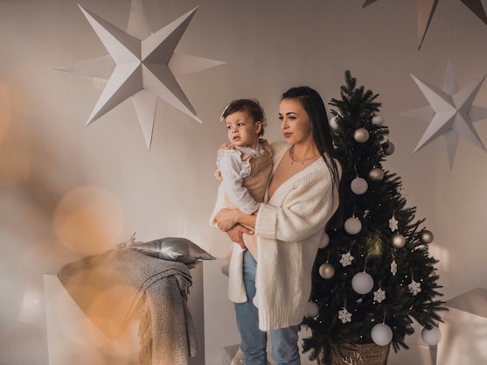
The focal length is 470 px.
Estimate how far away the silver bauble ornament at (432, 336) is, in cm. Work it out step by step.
Edge pixels: (421, 335), (441, 335)
Real size ~ 9.9 cm
Size in the image = 441 - 421 = 20 px
Depth = focal length * real size / size in the image = 470 * 9.9 / 20 = 232.7 cm
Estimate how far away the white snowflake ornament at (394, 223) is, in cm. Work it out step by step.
Edge pixels: (393, 214), (393, 231)
Real size ~ 7.5 cm
Size in the image = 231 - 214 = 17 px
Depth = focal length * real size / size in the image = 470 * 7.5 / 17 = 207.4 cm
